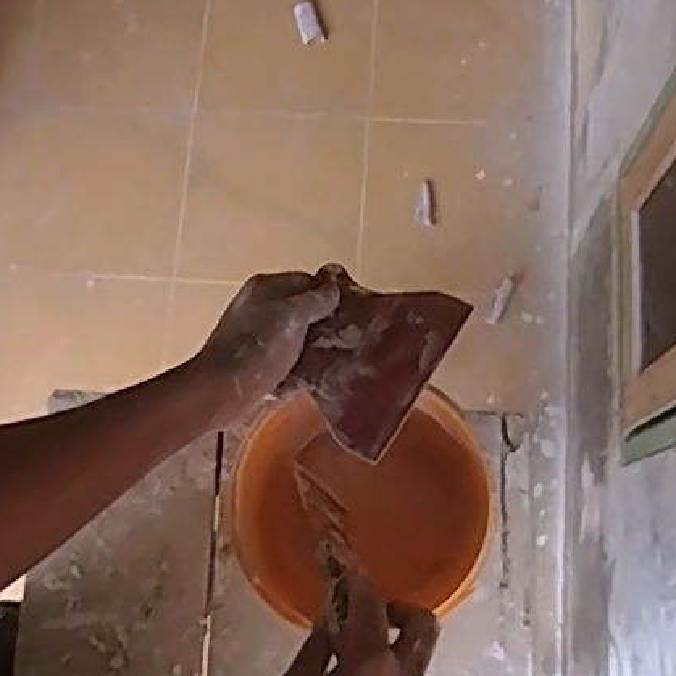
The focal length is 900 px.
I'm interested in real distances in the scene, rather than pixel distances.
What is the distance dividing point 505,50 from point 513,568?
146.6 centimetres

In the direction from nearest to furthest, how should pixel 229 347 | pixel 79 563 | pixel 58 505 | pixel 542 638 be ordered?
pixel 58 505, pixel 229 347, pixel 79 563, pixel 542 638

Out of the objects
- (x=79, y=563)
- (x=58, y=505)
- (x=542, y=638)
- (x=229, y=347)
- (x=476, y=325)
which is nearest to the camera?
(x=58, y=505)

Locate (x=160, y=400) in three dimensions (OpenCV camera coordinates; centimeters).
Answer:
(-9.6, 3.4, 49.6)

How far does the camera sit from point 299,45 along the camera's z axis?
1.994m

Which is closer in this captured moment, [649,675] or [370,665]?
[370,665]

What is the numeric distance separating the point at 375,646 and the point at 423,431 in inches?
9.94

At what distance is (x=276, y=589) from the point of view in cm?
57.4

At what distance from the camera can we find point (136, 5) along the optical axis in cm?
201.9

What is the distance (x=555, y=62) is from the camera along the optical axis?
1862 millimetres

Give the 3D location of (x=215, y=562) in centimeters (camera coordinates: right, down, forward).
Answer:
(-9.5, 17.5, 71.9)

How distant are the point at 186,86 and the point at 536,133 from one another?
30.23 inches

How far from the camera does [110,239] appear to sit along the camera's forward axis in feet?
6.542

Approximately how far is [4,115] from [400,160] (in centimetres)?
87.6

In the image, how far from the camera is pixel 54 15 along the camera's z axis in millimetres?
2017

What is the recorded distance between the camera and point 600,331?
1.512 meters

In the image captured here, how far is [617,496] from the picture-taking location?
133.3 centimetres

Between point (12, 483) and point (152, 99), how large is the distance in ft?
5.537

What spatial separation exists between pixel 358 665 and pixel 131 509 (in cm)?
32.3

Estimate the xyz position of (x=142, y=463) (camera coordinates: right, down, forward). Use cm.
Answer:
(-10.3, 6.6, 48.8)

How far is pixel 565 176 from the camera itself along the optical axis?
6.000 ft

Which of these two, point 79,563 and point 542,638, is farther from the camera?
point 542,638
